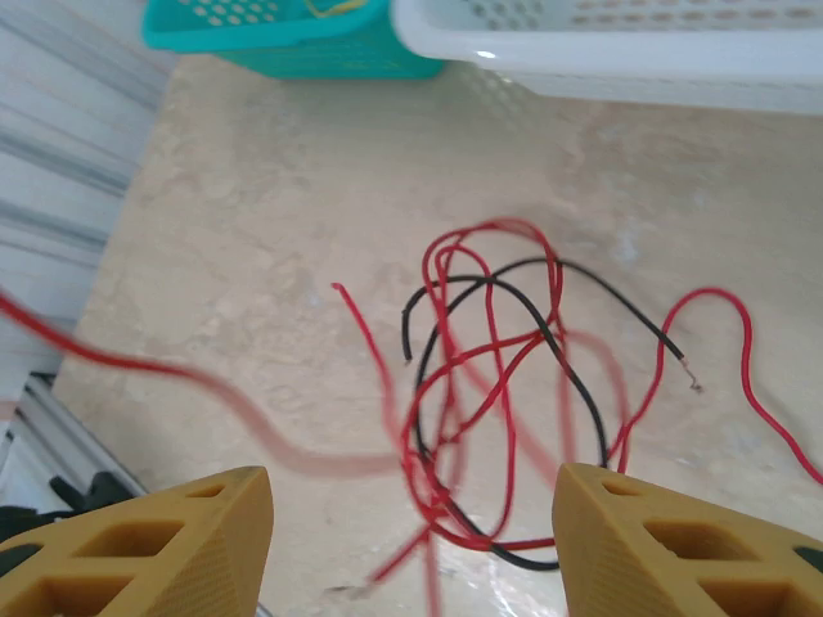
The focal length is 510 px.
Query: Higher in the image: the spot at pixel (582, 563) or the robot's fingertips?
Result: The robot's fingertips.
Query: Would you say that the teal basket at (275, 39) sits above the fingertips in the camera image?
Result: Yes.
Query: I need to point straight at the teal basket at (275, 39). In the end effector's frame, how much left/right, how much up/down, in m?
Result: 0.084 metres left; 0.079 metres up.
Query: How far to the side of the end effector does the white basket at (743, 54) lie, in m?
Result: 0.108 metres right.
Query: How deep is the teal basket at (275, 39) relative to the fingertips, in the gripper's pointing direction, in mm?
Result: 274 millimetres.
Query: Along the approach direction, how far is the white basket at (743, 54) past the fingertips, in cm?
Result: 11.7 centimetres.
